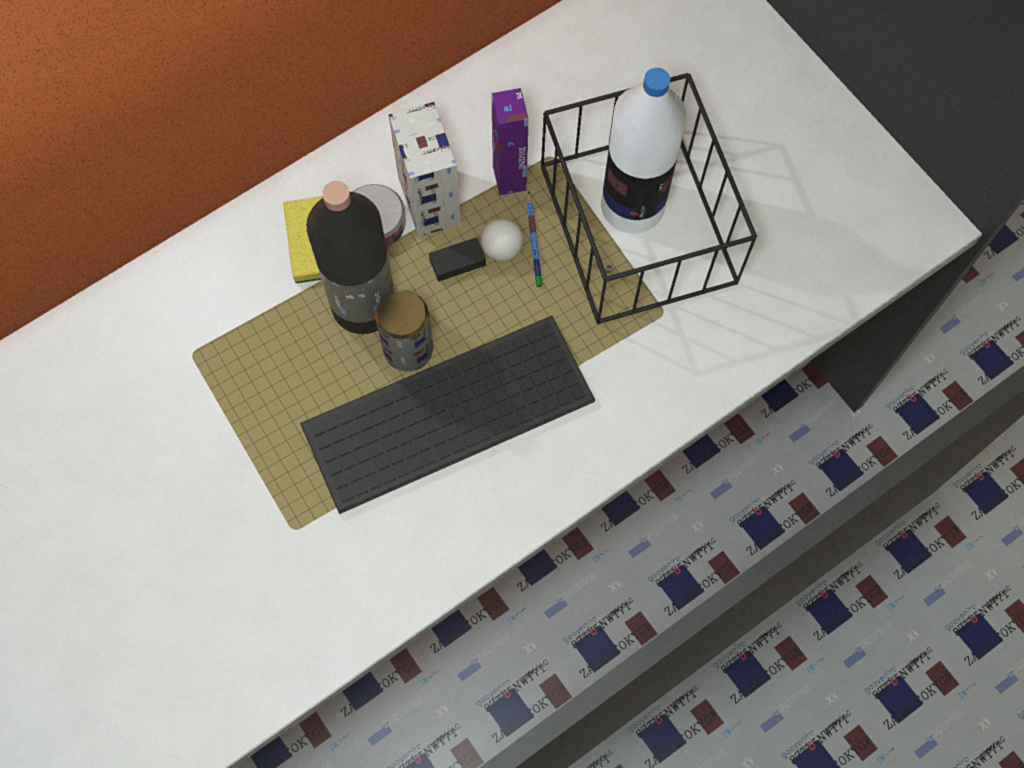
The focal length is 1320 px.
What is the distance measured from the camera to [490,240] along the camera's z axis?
1.74m

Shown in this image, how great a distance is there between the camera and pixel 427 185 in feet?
5.50

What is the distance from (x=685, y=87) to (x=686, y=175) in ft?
0.44

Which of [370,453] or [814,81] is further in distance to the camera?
[814,81]

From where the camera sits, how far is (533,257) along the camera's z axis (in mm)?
1783

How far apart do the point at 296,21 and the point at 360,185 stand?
28.1 centimetres

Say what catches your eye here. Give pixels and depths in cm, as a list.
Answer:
- can (404,330): 162.2 cm
- box (426,168): 164.9 cm

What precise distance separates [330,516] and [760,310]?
627mm

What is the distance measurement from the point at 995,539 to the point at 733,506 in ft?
1.57

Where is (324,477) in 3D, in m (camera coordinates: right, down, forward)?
(-0.236, 0.118, 1.670)

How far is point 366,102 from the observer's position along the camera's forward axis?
2204 mm

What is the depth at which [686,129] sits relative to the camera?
6.101ft

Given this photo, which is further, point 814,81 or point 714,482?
point 714,482

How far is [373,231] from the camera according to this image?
1.53 m

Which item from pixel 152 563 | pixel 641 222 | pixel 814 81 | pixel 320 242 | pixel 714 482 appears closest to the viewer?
pixel 320 242

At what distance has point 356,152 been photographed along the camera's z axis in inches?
72.62

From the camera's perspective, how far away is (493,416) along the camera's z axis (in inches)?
66.74

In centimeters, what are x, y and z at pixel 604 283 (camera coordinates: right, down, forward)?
(11.4, -12.4, 163.4)
